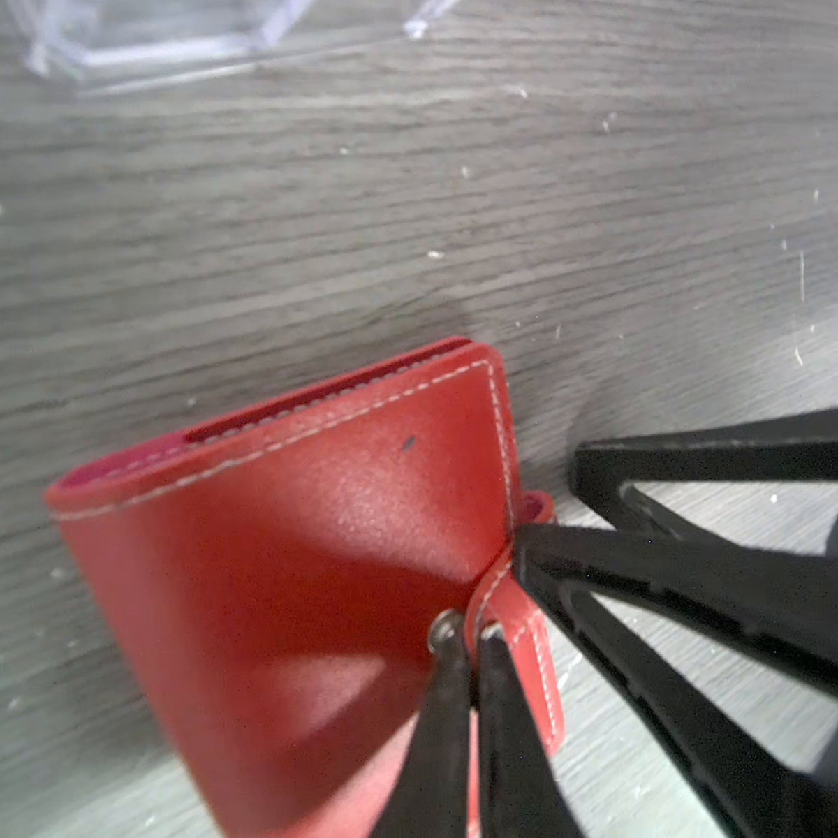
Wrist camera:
Using the camera on my hand, how far up or down is the red card holder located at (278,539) from where I point? Round it. Spell it out.
Answer:
four centimetres up
In this wrist-cam shot, is the red card holder on the left or the right side of the fingers?
Answer:
left
